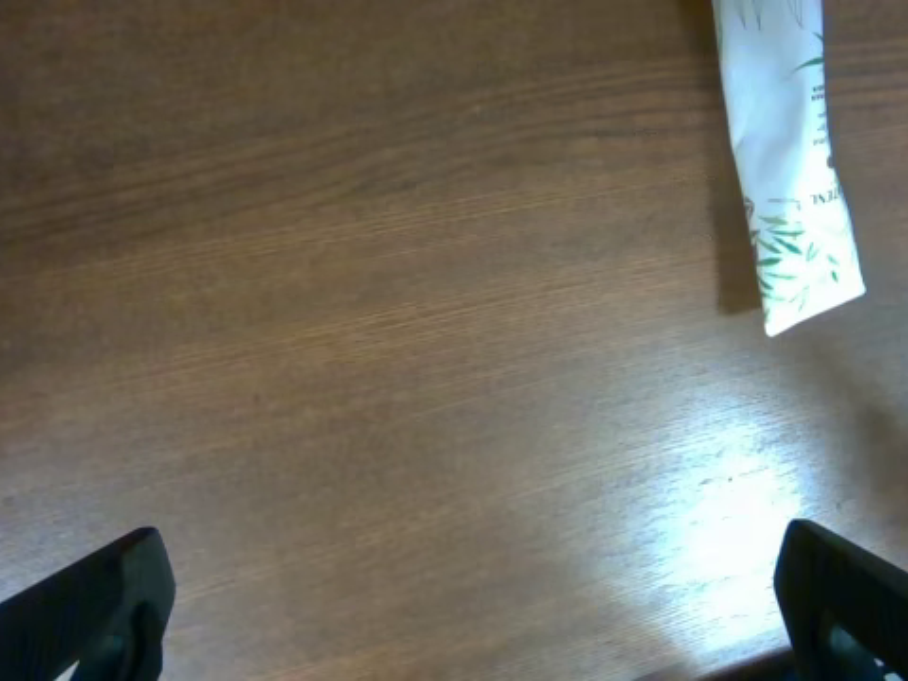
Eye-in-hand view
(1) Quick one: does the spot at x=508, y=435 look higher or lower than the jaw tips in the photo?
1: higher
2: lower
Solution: 1
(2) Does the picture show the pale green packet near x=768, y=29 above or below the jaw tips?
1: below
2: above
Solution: 2
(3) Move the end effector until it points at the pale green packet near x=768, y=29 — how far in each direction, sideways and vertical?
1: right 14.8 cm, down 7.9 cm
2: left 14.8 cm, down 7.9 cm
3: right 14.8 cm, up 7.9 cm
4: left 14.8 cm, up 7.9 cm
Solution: 3
